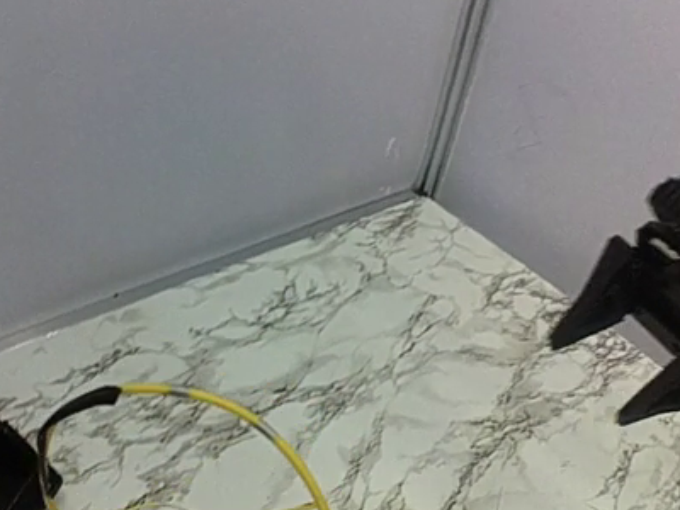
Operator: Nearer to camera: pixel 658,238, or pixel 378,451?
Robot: pixel 658,238
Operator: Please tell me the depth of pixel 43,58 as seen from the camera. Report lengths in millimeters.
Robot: 436 mm
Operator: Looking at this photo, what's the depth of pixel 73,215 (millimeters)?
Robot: 547 mm
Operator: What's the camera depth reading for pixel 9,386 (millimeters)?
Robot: 498 mm
